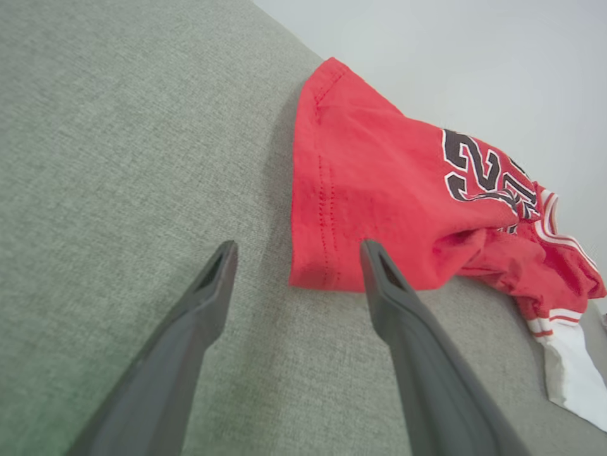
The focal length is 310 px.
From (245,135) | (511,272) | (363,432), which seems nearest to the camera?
(363,432)

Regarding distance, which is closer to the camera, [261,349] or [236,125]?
[261,349]

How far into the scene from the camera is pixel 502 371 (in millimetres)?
198

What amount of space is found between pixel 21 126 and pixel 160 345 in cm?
9.7

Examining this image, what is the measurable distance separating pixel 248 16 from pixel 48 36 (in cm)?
18.4

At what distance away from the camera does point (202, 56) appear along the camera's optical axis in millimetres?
179

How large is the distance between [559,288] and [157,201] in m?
0.316

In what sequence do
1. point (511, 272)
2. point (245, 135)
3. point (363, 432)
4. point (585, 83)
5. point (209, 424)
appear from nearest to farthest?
point (209, 424)
point (363, 432)
point (245, 135)
point (511, 272)
point (585, 83)

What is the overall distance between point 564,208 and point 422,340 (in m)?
0.790

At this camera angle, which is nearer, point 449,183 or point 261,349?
point 261,349

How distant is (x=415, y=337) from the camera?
0.071 m

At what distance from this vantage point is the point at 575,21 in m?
0.435

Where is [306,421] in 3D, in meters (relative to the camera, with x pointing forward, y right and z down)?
(0.114, 0.001, 0.071)

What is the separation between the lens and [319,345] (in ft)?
0.429

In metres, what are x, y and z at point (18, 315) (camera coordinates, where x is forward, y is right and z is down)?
(0.081, -0.080, 0.024)

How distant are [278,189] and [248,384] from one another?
0.090 m

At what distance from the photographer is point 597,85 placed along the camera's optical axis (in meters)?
0.487

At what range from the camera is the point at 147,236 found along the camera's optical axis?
10.9cm

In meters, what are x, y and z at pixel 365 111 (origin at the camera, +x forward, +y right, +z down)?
(0.199, 0.040, -0.075)

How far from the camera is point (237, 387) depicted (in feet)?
0.347

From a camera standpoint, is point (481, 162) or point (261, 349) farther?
point (481, 162)

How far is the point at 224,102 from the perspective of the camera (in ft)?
0.549
